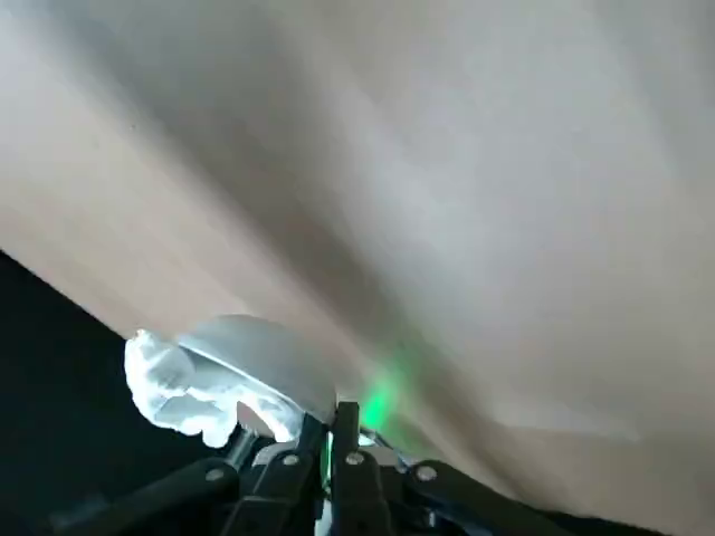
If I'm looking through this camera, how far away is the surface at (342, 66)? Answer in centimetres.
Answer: roughly 29.2 cm
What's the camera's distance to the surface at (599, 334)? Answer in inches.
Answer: roughly 15.1 in
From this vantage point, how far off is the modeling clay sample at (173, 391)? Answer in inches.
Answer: roughly 5.2 in
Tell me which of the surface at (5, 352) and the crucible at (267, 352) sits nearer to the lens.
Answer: the crucible at (267, 352)
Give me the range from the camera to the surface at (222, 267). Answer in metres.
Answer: roughly 0.593 m
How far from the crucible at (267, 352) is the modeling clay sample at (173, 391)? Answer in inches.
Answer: roughly 1.2 in
